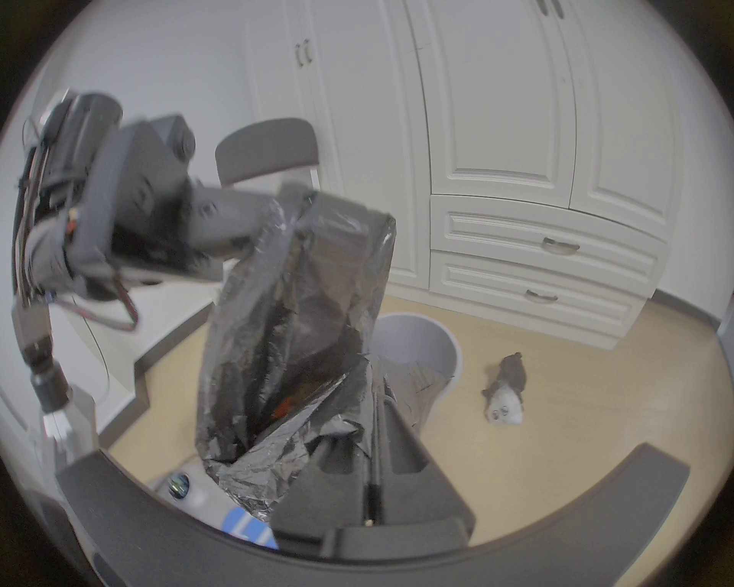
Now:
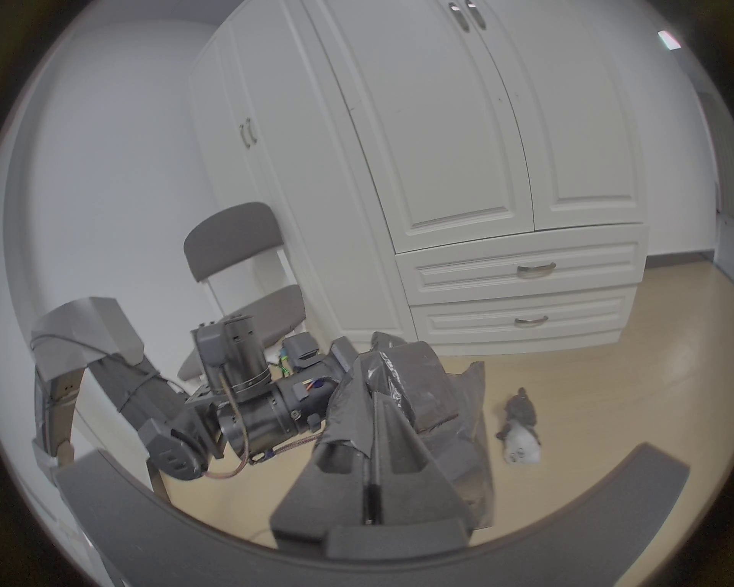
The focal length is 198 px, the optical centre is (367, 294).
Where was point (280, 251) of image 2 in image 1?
[313, 170]
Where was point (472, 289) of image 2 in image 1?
[496, 247]
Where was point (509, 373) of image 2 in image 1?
[508, 341]
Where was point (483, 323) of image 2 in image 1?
[496, 285]
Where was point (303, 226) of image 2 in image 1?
[343, 150]
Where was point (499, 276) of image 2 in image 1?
[524, 241]
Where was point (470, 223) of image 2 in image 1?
[511, 182]
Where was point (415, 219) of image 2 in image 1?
[459, 164]
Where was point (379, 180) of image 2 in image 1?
[432, 119]
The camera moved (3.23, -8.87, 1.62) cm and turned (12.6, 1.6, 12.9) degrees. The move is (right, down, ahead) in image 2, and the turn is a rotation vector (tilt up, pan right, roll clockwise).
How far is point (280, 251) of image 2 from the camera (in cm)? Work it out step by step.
Match in image 1: (313, 170)
Lens distortion: too large to triangulate
Depth ~ 72.5 cm
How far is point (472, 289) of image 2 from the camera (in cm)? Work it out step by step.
Match in image 1: (496, 247)
Lens distortion: too large to triangulate
Depth ~ 54.8 cm
